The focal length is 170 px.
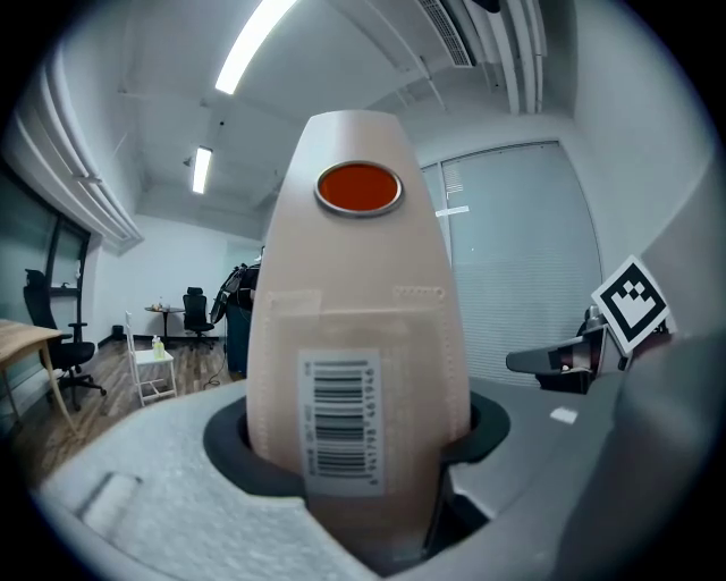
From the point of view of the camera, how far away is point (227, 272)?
3589mm

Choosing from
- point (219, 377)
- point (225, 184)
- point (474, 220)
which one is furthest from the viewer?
point (225, 184)

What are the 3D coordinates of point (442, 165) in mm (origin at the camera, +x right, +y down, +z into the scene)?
(754, -1172, 1329)

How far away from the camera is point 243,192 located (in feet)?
11.16

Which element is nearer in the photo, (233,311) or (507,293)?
(507,293)

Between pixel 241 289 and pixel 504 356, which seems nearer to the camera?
pixel 504 356

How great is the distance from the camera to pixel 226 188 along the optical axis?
314.2 centimetres

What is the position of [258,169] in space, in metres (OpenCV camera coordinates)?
(-2.113, -2.397, 2.712)

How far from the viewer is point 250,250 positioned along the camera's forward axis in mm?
4053

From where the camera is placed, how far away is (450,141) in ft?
4.20

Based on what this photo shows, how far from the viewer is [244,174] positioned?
2.76 metres

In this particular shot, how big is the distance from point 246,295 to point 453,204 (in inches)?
95.99

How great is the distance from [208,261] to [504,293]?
17.067 ft

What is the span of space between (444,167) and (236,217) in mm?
4824

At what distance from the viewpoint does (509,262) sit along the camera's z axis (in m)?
0.98

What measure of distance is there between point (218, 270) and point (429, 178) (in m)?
4.64

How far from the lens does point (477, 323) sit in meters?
1.08
